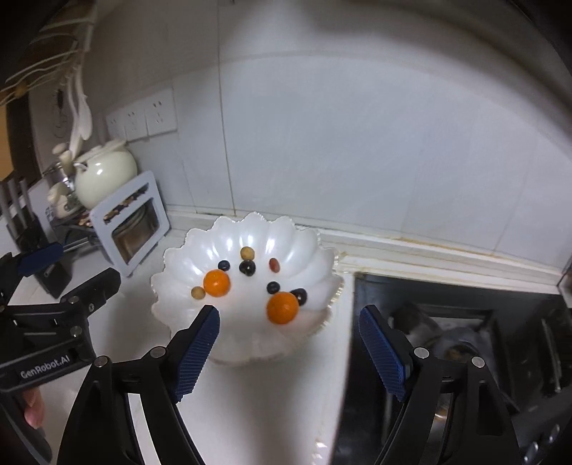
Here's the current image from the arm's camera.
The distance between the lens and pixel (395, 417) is 16.4 cm.
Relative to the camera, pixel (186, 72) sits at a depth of 27.4 cm.
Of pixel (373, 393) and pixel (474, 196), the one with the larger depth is pixel (474, 196).
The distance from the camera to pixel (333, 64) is 23.6 cm.
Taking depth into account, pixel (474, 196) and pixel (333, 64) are 33.0 cm apart.
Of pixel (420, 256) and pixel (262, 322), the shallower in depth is pixel (262, 322).
